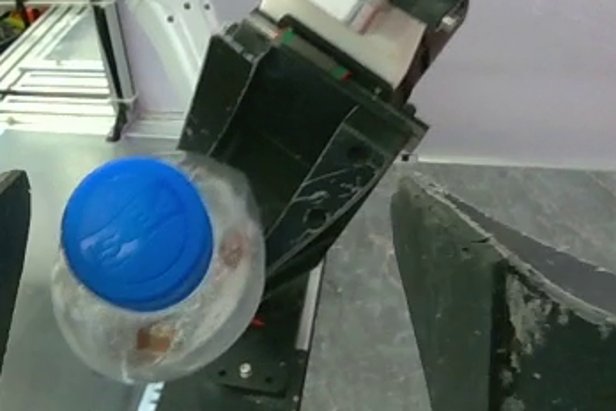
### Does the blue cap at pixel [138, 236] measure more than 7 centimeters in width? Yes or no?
No.

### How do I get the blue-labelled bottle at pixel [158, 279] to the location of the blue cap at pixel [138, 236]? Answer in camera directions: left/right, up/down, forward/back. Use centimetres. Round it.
Left: 0 centimeters, up: 1 centimeter, back: 0 centimeters.

